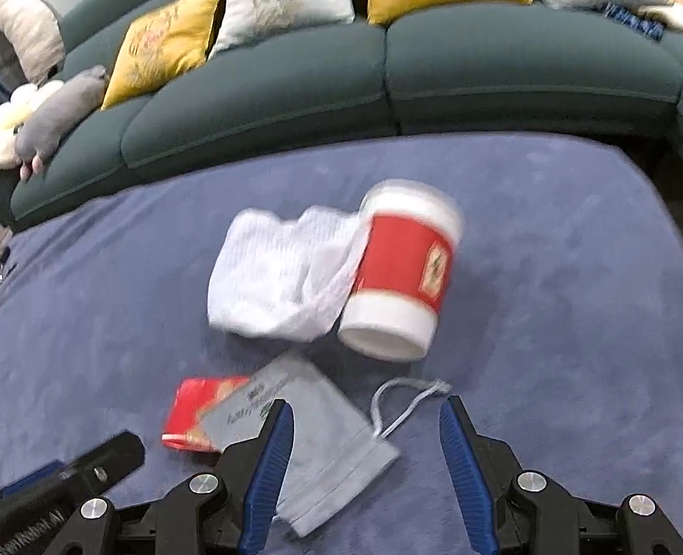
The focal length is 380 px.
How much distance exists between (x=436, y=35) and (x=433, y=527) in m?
0.853

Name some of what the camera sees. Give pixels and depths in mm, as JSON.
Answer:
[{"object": "white tissue", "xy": [283, 276], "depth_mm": 257}, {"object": "paper cup", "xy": [405, 273], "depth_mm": 197}, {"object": "red packet", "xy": [196, 413], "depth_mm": 216}]

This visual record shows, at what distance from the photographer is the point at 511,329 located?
215mm

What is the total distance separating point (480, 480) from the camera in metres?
0.076

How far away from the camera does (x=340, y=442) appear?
7.40 inches

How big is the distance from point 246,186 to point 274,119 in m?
0.472

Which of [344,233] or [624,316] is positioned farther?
[344,233]

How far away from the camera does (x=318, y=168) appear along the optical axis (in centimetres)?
37.0

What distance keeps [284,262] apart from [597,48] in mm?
802

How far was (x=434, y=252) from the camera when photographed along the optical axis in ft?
0.674

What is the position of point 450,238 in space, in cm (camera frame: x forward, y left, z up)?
(21.7, -6.2, 2.3)

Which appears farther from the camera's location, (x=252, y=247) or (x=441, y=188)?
(x=441, y=188)

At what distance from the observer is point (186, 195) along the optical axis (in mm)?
412

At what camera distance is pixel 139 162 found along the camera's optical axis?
881 millimetres

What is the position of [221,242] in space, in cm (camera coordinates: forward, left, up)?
(33.7, 10.8, 3.2)

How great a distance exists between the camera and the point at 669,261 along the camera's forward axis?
209 mm

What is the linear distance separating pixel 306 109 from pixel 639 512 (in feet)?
2.723

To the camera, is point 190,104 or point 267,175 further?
point 190,104
